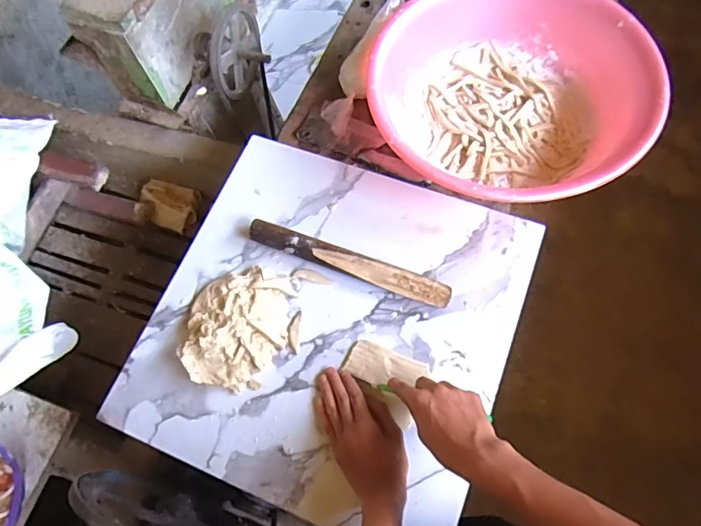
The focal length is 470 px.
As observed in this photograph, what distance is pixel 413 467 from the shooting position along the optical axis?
594 mm

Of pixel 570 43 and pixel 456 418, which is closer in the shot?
pixel 456 418

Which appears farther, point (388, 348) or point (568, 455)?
point (568, 455)

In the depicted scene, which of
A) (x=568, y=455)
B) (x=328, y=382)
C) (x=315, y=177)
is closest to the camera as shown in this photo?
(x=328, y=382)

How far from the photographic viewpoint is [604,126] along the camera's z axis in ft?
2.412

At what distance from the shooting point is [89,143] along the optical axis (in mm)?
1140

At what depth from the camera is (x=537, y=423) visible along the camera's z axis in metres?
1.370

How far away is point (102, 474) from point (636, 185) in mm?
1861

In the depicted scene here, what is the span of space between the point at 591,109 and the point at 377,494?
0.679m

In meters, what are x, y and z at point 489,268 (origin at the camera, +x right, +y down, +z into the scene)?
(0.204, 0.008, 0.688)

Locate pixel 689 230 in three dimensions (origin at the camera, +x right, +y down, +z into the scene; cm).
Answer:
(120.8, -11.5, 166.3)

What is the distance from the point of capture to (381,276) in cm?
66.5

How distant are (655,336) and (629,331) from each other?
0.089 metres

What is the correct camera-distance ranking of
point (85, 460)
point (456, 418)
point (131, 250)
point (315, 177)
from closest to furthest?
point (456, 418)
point (315, 177)
point (85, 460)
point (131, 250)

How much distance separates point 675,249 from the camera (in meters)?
1.647

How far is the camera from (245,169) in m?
0.759

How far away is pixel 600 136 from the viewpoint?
72.9cm

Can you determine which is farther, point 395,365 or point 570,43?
point 570,43

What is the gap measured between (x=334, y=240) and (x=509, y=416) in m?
0.971

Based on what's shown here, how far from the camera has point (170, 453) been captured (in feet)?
2.024

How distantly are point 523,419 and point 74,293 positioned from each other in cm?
125.9

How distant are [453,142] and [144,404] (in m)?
0.612

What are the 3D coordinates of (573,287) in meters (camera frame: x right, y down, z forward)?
(0.759, 0.084, 1.590)
